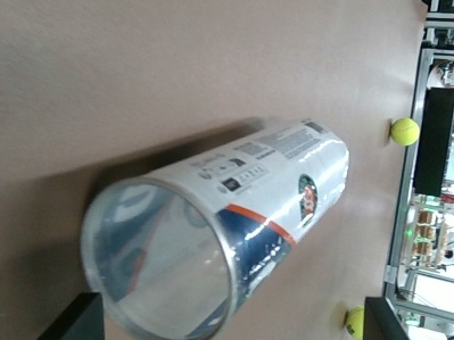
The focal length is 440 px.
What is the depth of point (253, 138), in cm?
26.3
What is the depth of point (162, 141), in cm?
23.9
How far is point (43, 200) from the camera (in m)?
0.173
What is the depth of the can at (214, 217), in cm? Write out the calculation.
Actual size ≈ 7.1 cm
Edges: (160, 168), (272, 270)
Size in pixels = √((272 − 160)² + (270 − 168)²) = 151 px
Distance = focal length × actual size / size in pixels = 440 × 7.1 / 151 = 20.7 cm
